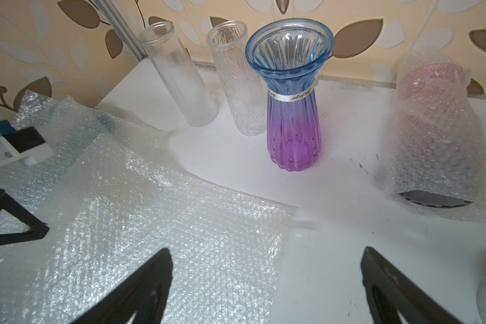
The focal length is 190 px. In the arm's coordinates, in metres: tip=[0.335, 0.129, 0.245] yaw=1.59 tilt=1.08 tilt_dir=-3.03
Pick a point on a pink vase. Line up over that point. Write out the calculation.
Pink vase: pixel (433, 138)
Going straight down, the gripper lands at: (286, 282)
Offset right in the image ≈ 0.213 m
Offset up in the image ≈ 0.150 m
Image right, in the arm's axes = (cos(yaw), sin(yaw)) = (cos(1.59), sin(1.59)) = (-0.019, 1.000)
Image up, in the arm's axes = (-sin(yaw), cos(yaw)) = (-1.000, -0.019)
Move = offset right · image right + offset up · image up = 0.213 · (-0.019, 1.000) + 0.150 · (-1.000, -0.019) = (-0.154, 0.210) m
Goal = tip + move = (0.335, 0.129) + (-0.154, 0.210) = (0.181, 0.339) m
Distance to move = √((-0.154)² + 0.210²) = 0.260 m
Lined up to begin with (within 0.02 m)? 0.260 ≥ 0.02, so no
